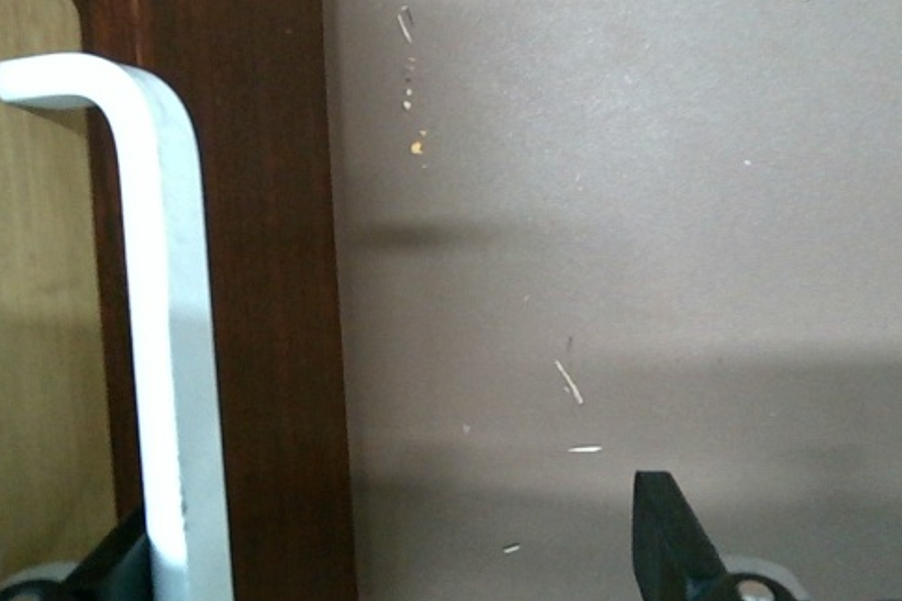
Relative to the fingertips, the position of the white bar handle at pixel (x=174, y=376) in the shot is higher.
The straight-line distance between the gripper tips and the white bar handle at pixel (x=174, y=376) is 7 cm.
